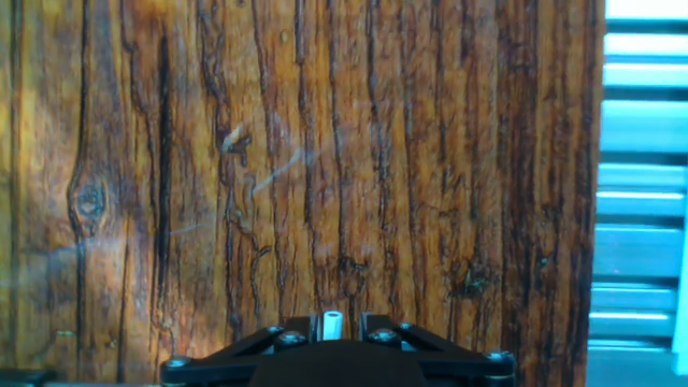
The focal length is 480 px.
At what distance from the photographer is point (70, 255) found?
0.313 metres

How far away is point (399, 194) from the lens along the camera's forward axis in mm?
304

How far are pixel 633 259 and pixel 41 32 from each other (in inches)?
15.46

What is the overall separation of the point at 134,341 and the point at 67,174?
0.379 feet

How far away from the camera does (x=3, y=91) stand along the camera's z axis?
0.301 metres

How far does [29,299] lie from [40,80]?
5.56 inches

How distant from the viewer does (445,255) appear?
30.9cm

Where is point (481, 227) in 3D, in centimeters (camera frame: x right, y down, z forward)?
(8.4, 2.4, 30.6)

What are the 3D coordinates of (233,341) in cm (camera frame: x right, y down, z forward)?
(-7.4, 9.9, 31.7)

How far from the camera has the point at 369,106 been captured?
11.73 inches

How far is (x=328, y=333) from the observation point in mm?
287

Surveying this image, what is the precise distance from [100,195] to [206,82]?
0.325ft

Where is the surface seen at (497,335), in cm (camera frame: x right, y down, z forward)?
(9.7, 9.5, 31.4)

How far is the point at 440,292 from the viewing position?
0.312 metres

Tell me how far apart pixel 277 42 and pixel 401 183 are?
114 mm

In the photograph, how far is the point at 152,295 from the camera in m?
0.316

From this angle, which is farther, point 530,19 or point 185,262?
point 185,262

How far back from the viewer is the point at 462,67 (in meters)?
0.294

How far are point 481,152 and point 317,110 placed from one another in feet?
0.341
